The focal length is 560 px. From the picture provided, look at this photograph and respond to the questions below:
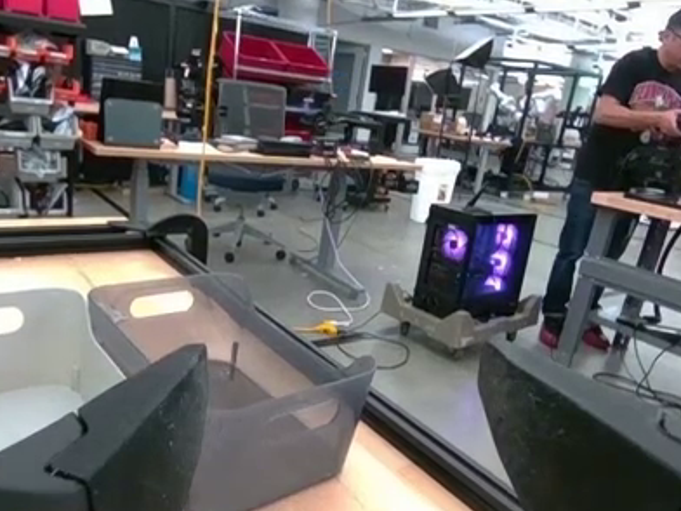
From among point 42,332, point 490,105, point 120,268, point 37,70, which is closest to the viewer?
point 42,332

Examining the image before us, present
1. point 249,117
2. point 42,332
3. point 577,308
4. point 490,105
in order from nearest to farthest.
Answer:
point 42,332 < point 577,308 < point 249,117 < point 490,105

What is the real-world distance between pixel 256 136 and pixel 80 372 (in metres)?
2.570

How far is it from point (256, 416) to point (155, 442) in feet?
0.818

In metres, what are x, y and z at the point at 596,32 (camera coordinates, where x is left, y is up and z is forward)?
(-2.106, 1.848, 4.886)

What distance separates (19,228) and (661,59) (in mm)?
2490

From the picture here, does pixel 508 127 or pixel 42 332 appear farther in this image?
pixel 508 127

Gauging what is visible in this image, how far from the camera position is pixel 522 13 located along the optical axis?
4900mm

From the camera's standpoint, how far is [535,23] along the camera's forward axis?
16.393 feet

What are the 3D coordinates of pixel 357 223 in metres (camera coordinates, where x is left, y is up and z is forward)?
(-0.114, 0.242, 4.310)

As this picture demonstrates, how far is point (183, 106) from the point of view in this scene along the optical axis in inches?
128.09

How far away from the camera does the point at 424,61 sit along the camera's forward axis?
514.7 cm

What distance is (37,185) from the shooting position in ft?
6.359

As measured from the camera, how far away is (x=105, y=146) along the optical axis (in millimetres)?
2009

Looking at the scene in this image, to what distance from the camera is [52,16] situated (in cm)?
169.7

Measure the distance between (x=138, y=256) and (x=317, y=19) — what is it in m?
4.542

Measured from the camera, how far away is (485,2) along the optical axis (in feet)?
15.936

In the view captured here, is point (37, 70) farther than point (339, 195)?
No

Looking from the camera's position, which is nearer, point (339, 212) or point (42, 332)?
point (42, 332)

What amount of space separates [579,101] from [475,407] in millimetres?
3648

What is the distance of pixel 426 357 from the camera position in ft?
7.685

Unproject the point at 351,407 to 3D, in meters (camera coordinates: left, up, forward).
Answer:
(-0.007, -0.098, 0.363)

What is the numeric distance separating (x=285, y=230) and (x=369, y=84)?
1.608 metres
